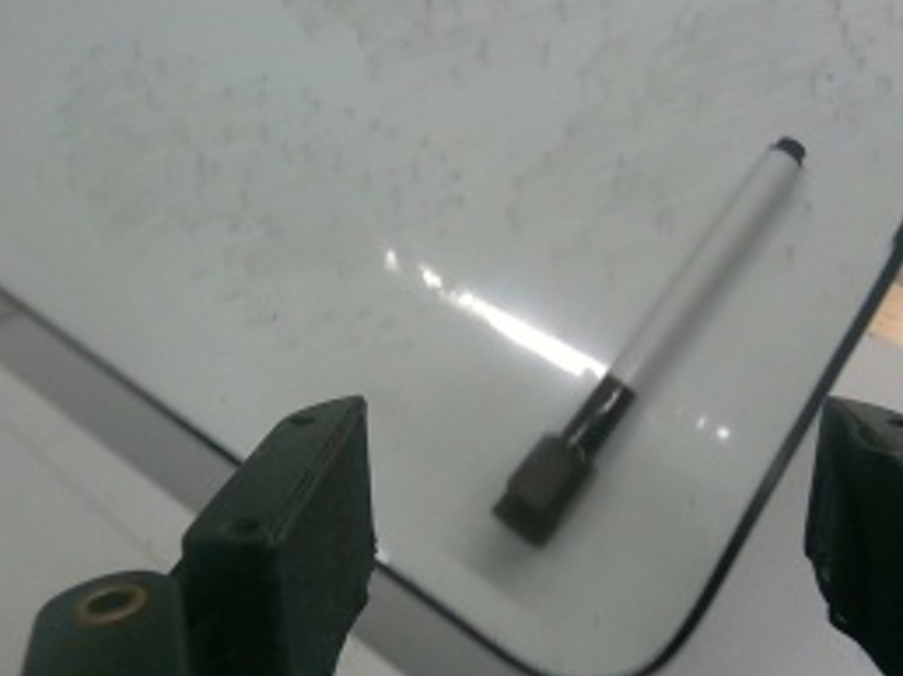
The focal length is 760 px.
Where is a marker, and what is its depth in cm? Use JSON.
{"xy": [554, 471], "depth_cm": 18.6}
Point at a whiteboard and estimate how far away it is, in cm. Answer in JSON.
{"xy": [320, 194], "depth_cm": 23.5}
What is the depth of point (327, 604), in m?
0.084
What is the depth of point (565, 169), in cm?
21.5
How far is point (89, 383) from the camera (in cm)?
27.8
